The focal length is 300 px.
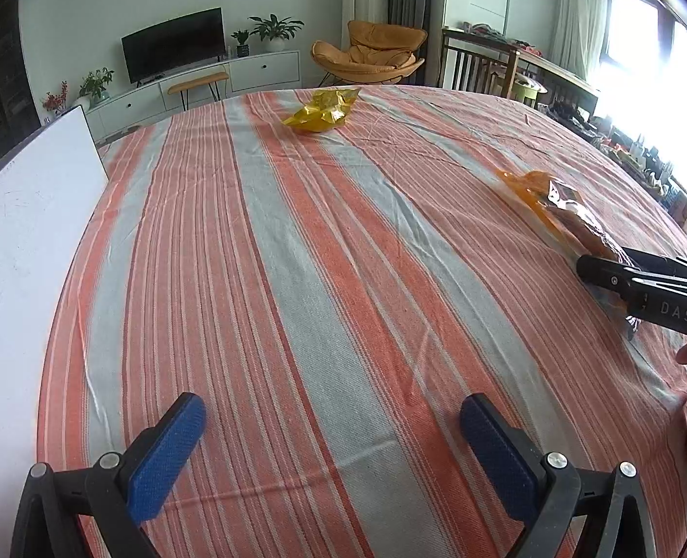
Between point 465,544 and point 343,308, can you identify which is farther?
point 343,308

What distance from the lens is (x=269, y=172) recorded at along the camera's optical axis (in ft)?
0.717

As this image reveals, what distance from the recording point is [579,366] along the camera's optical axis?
11.7 centimetres

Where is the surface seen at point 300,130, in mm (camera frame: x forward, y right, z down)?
(279, -42, -152)

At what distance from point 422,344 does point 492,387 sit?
0.037m

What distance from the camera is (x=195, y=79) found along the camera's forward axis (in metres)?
1.825

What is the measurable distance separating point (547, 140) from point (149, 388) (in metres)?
0.564

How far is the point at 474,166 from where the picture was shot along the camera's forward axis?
247mm

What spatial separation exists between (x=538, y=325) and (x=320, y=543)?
0.143m

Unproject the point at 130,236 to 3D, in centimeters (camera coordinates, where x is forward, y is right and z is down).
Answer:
(17.2, -14.9, -3.4)

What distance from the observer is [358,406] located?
10.6cm

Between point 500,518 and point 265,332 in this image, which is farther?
point 265,332

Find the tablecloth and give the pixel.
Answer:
(307, 277)

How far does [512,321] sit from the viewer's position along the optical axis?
0.135 metres

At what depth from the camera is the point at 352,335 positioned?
12.7 centimetres

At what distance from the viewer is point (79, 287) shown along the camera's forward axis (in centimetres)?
14.1

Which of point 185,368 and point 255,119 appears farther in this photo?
point 255,119

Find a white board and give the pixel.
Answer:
[5, 277]

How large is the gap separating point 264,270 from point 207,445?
0.089 metres
